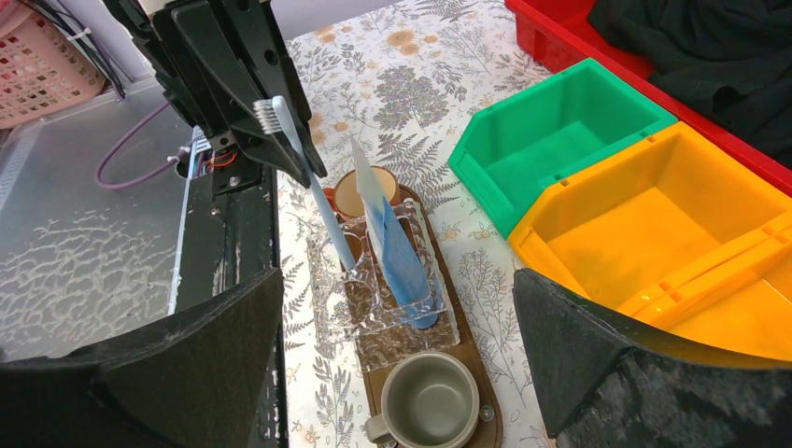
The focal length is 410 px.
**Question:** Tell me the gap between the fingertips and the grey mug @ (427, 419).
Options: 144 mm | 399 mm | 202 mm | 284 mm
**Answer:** 202 mm

